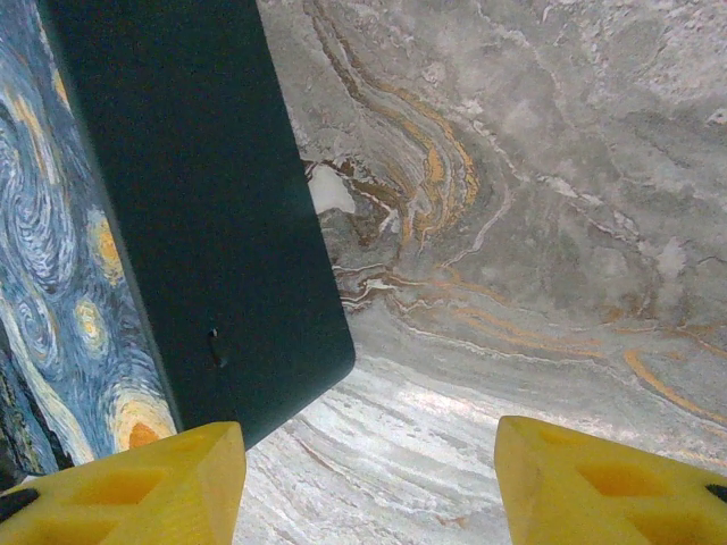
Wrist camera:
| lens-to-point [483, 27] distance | 12.0 cm. |
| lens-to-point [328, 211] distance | 15.9 cm. |
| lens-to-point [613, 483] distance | 7.2 cm. |
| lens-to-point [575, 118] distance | 11.3 cm. |
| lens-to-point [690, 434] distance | 11.6 cm. |
